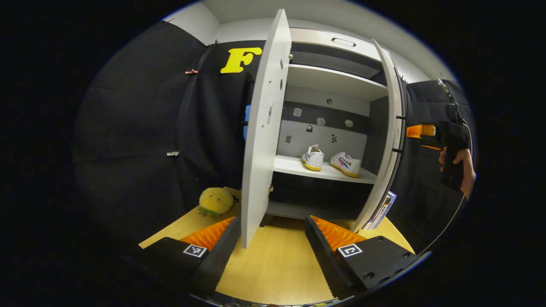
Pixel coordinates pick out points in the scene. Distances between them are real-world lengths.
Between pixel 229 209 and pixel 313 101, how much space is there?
77.5 cm

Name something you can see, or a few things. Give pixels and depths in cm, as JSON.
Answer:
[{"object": "yellow plush toy", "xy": [215, 201], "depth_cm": 56.0}]

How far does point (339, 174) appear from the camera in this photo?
47.6cm

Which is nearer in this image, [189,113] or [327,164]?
[327,164]

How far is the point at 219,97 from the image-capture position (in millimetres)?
815

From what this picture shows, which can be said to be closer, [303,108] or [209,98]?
[303,108]

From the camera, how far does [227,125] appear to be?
2.781 feet

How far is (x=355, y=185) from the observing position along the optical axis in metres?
0.645

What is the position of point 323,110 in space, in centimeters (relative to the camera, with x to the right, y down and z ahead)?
(27.8, -27.4, 66.1)

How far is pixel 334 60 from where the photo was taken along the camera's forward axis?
0.488 meters

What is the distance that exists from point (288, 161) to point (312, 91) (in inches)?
18.22

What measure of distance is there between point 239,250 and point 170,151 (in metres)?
0.810

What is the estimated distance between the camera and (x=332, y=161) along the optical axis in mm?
605

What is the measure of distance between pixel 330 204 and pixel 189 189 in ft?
3.261

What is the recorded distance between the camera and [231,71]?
2.547 ft

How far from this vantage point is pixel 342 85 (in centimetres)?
50.9

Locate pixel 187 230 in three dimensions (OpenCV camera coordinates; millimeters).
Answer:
(-355, 356, 401)

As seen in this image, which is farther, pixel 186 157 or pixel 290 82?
pixel 186 157
